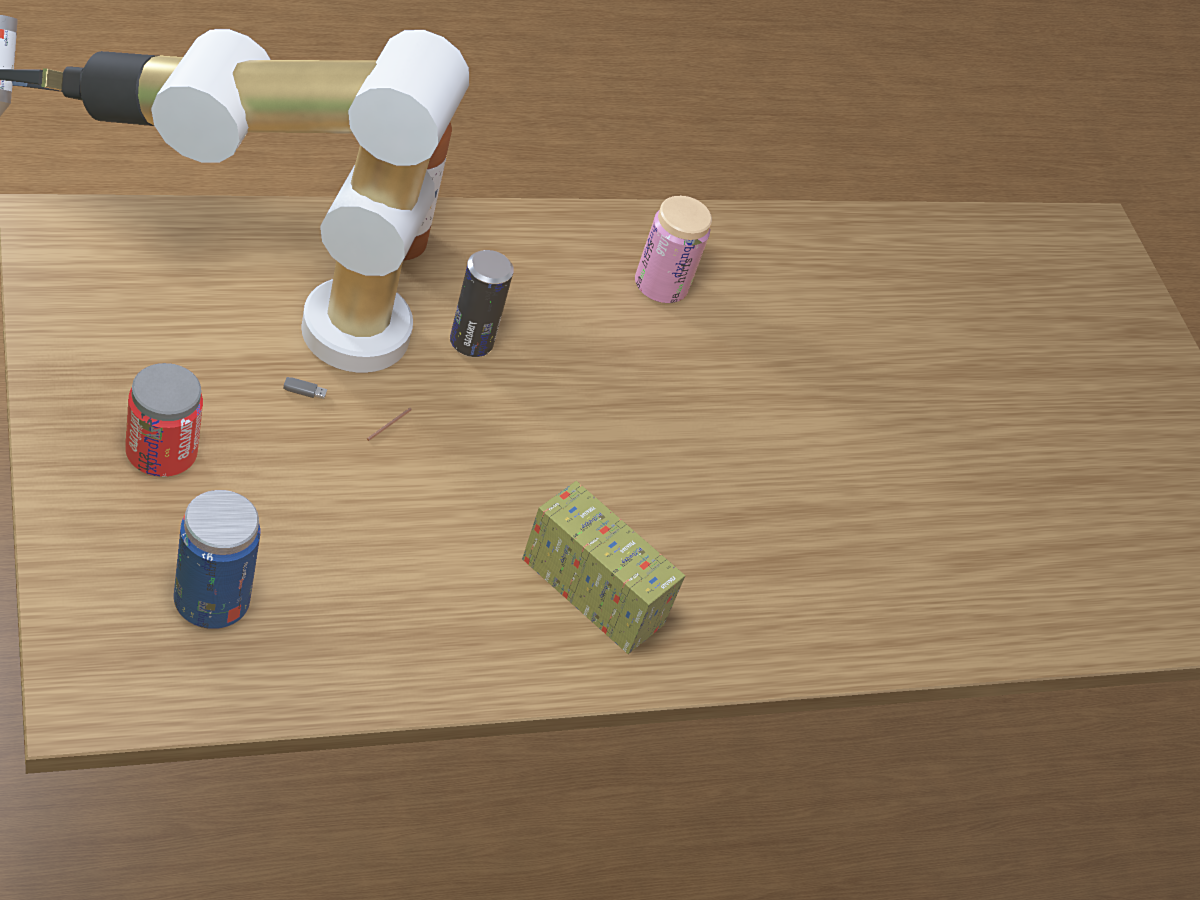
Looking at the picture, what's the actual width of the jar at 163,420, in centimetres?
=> around 8 cm
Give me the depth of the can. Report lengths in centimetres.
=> around 222 cm
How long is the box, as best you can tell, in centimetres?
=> around 18 cm
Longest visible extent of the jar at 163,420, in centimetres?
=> around 12 cm
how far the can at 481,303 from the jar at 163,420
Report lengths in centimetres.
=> around 40 cm
